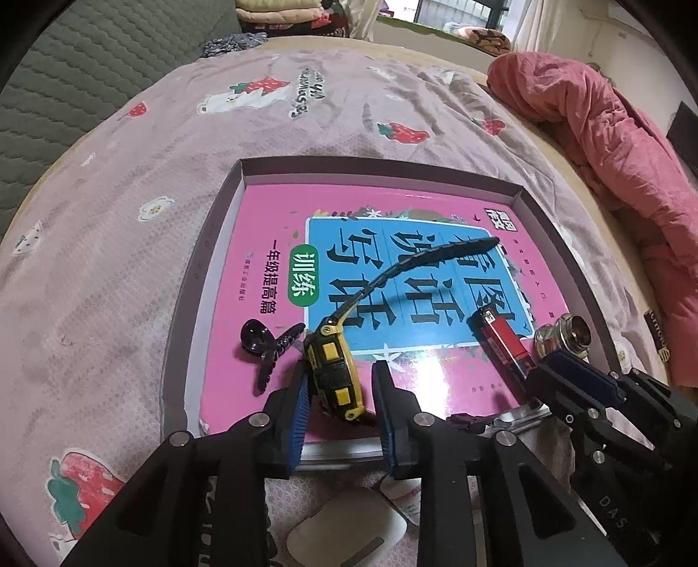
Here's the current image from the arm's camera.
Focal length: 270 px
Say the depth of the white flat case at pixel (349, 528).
approx. 9.5 cm
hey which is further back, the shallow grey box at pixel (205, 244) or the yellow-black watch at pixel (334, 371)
the shallow grey box
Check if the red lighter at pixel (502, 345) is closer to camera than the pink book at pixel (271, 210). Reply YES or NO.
YES
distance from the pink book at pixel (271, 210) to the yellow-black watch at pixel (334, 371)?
approx. 15.6 cm
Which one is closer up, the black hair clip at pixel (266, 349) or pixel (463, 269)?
the black hair clip at pixel (266, 349)
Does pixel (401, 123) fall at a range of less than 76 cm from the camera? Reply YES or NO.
YES
